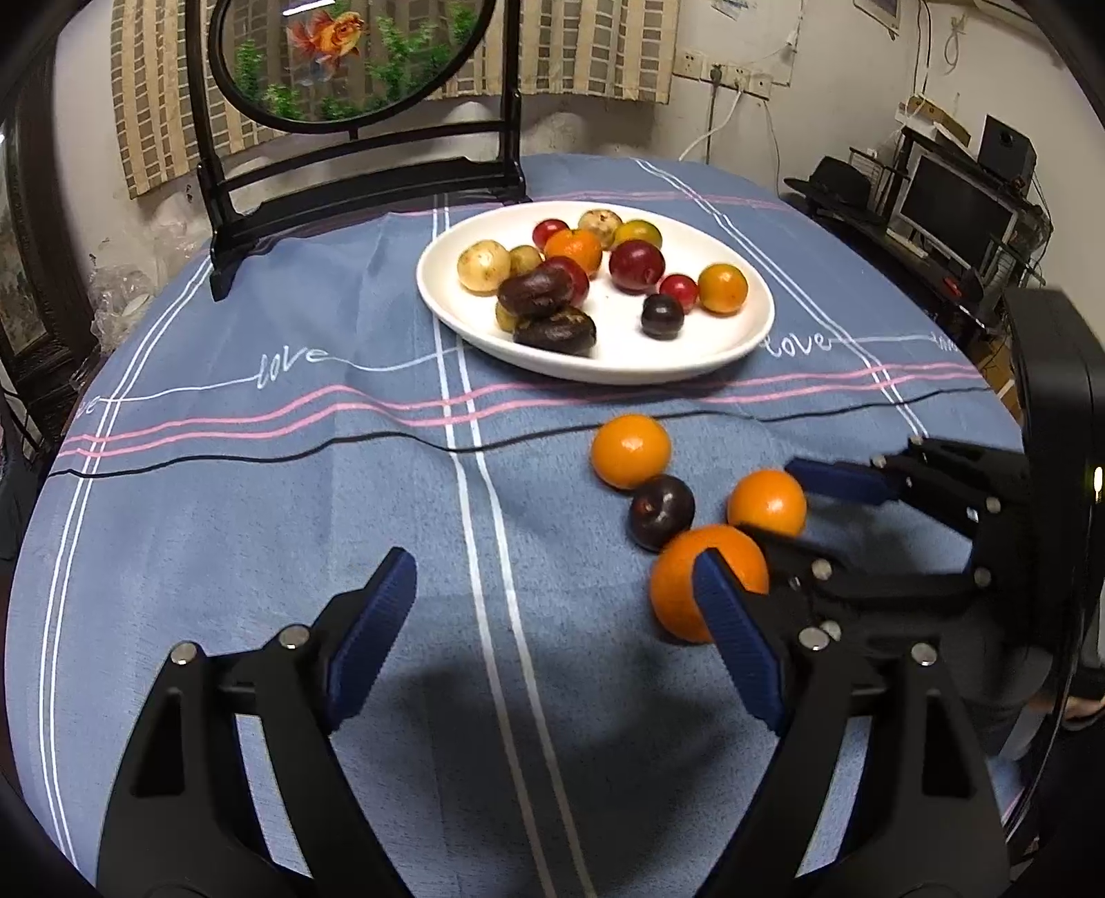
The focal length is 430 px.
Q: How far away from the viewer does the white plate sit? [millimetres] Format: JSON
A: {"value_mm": 203}
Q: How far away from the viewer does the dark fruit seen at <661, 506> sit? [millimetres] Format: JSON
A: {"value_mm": 167}
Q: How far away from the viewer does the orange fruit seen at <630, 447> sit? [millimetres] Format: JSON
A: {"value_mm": 181}
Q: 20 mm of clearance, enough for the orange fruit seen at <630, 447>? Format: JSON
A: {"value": false}
